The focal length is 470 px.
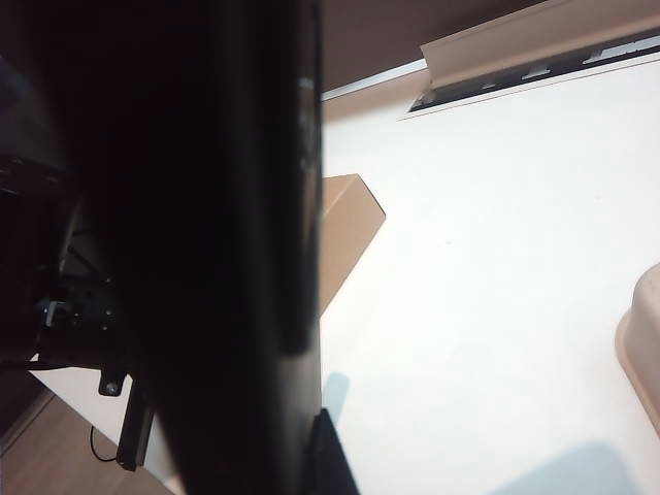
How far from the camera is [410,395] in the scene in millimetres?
342

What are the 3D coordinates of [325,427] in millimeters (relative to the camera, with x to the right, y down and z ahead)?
(-2, 34, 89)

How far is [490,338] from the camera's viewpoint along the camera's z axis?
340mm

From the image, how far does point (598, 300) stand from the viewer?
31.5 cm

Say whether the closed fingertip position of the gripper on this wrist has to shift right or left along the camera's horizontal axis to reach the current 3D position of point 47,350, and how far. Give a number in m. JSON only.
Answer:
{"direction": "left", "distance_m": 0.158}

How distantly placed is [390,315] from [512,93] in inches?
13.66

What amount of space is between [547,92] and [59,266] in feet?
1.705

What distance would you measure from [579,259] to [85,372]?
0.659 m

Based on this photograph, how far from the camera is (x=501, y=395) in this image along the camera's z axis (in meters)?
0.304

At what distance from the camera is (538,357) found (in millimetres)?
309

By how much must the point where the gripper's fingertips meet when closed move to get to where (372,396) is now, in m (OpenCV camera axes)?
(0.037, 0.079, 0.265)

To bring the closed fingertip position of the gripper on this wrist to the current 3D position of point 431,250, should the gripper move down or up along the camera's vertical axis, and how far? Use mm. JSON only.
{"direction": "up", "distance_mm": 33}

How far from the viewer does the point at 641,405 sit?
0.837 feet

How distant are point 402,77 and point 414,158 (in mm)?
308

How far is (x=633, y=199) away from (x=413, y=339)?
0.656 ft

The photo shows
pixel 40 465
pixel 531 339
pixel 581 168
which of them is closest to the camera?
pixel 531 339

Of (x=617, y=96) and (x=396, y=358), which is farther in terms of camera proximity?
(x=617, y=96)

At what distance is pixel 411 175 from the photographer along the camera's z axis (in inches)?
22.51

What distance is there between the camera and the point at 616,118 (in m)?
0.440

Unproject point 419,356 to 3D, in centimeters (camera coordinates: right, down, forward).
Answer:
(6.5, 8.6, 36.4)

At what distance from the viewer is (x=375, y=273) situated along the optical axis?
0.470 metres

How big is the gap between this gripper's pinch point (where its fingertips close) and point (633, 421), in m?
0.237

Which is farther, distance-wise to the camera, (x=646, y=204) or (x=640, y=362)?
(x=646, y=204)

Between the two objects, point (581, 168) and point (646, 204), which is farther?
point (581, 168)

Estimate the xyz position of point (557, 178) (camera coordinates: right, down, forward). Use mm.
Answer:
(199, -60, 424)

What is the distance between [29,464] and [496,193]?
2.152 m

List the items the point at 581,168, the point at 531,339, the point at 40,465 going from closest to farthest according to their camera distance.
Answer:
1. the point at 531,339
2. the point at 581,168
3. the point at 40,465
